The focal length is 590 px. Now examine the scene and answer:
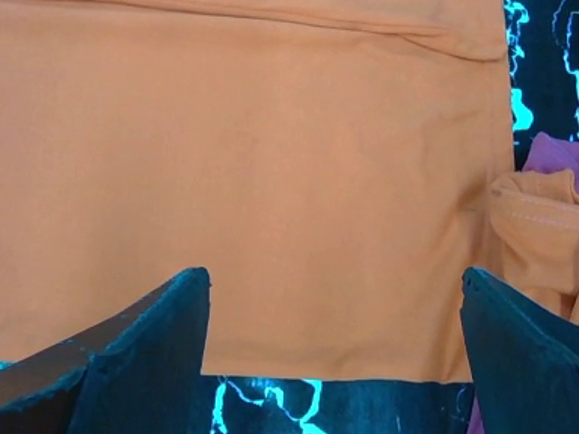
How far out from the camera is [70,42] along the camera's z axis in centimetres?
35.9

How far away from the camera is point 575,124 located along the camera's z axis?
0.389m

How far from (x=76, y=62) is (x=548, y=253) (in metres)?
0.286

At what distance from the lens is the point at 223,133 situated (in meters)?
0.356

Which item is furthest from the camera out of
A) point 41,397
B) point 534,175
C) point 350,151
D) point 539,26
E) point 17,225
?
point 539,26

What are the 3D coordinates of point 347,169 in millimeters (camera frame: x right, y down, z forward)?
(36, -29, 359)

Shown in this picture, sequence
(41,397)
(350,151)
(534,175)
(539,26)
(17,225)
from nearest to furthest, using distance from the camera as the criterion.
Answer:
(41,397), (534,175), (17,225), (350,151), (539,26)

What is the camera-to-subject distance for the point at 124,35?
0.362 metres

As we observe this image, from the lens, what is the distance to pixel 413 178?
0.361m

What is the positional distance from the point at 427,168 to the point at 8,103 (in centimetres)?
24.9

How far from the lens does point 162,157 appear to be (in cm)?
34.9

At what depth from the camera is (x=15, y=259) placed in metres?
0.327

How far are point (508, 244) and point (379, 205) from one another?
0.279ft

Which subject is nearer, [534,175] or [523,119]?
[534,175]

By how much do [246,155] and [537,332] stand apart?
0.271 meters

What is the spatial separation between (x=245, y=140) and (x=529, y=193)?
0.166 m

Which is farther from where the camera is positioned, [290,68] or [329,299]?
[290,68]

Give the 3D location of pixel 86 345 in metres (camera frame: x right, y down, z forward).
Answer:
(-0.033, 0.021, 0.099)

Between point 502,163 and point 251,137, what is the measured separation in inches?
6.32

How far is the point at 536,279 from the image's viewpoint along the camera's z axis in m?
0.287

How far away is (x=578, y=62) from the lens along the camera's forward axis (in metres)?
0.401

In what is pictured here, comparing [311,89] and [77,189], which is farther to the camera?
[311,89]

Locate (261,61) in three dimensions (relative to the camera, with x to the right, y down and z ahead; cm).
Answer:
(-1.7, -9.7, 36.9)
